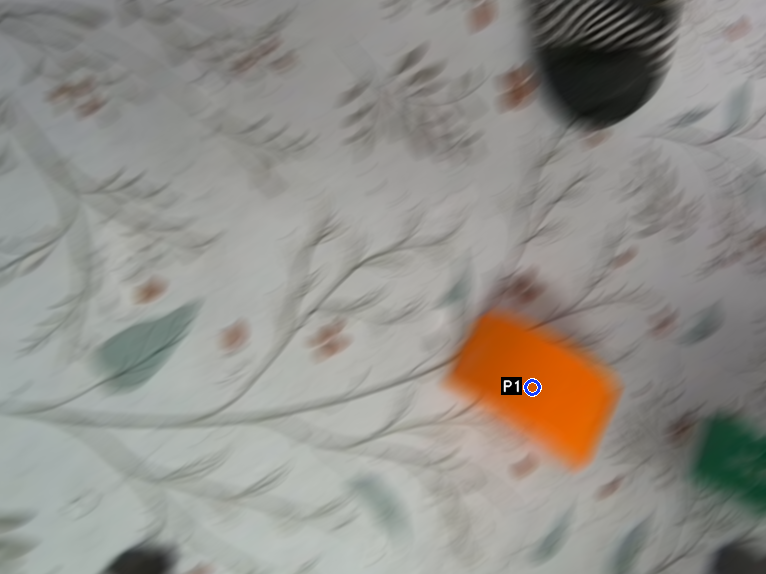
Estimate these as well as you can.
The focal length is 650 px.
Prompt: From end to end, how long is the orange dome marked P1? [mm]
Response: Approx. 60 mm.

